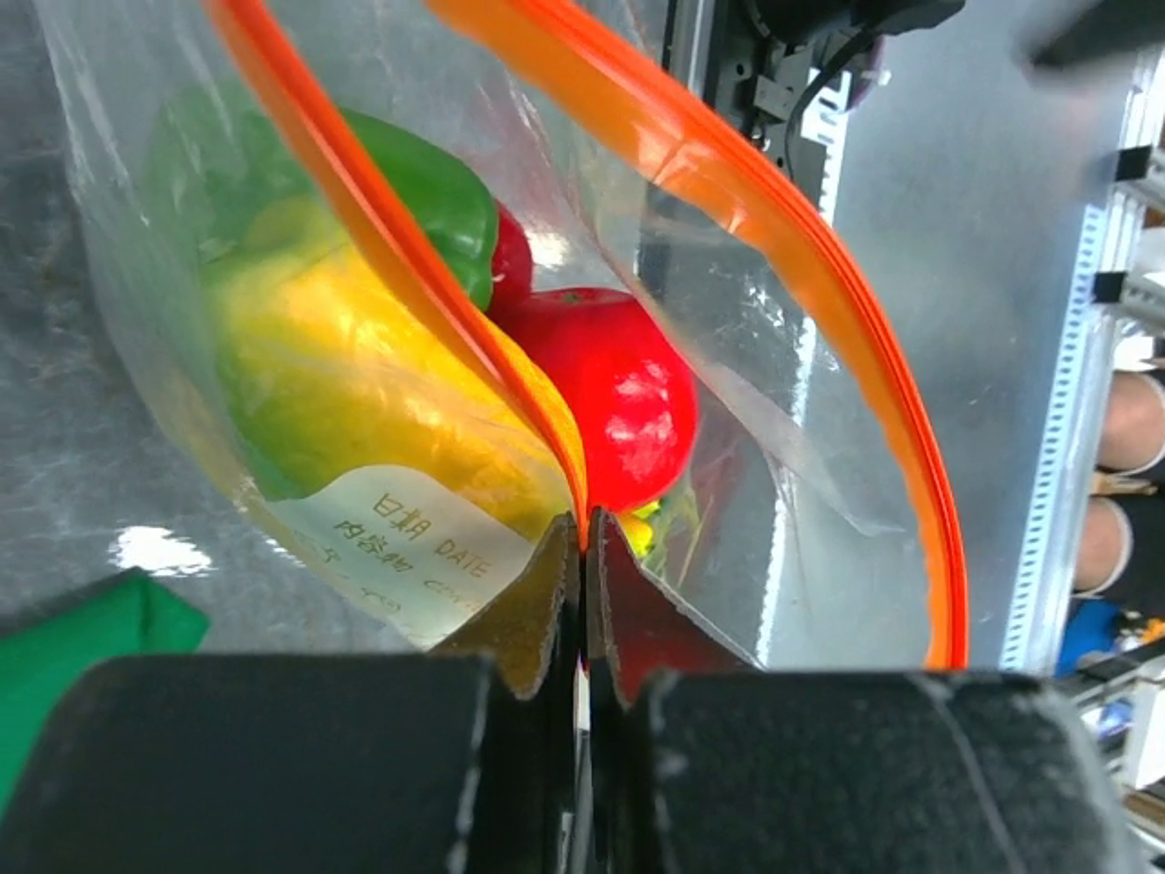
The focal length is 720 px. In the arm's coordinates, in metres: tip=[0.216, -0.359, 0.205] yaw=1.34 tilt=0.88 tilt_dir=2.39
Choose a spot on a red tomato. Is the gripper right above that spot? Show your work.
Red tomato: at (621, 377)
Where the gripper would land: (362, 427)
Gap right in the picture ≈ 0.040 m
Gap up in the picture ≈ 0.028 m
Picture right, in the arm's axes = (cos(yaw), sin(yaw)) = (cos(1.34), sin(1.34)) = (0.229, 0.973)
Picture up, in the arm's axes = (-sin(yaw), cos(yaw)) = (-0.973, 0.229)
Move = gap right * picture right + gap up * picture up = 0.040 * (0.229, 0.973) + 0.028 * (-0.973, 0.229) = (-0.018, 0.045) m
Target = tip + move = (0.216, -0.359) + (-0.018, 0.045) = (0.198, -0.314) m
Distance to move = sqrt((-0.018)^2 + 0.045^2) = 0.048 m
Lined up (within 0.02 m)? 0.048 >= 0.02, so no
